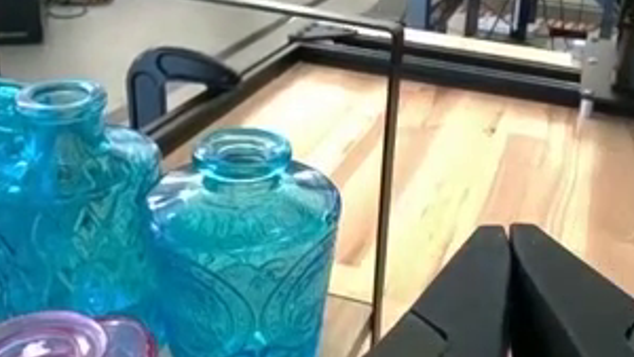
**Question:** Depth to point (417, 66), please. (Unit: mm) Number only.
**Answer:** 715

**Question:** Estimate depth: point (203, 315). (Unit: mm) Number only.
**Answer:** 244

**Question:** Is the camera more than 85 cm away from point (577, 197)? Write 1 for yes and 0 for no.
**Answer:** 0

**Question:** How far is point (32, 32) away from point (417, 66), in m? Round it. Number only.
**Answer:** 3.24

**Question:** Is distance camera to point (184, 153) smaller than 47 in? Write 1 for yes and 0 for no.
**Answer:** 1

